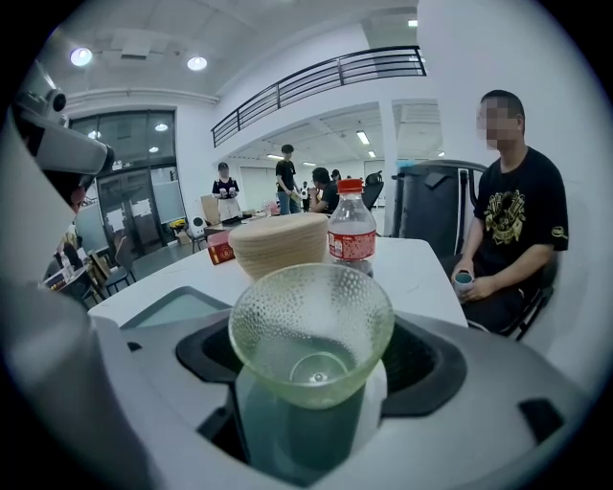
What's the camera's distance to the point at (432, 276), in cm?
roughly 20.7 cm
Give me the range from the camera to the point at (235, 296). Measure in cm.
roughly 21.7 cm
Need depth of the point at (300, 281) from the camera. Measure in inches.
roughly 4.0 in
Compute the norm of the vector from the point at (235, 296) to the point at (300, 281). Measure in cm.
roughly 18.0 cm
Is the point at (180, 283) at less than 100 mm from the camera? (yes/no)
no
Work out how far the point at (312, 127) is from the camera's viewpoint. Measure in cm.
roughly 306.5 cm
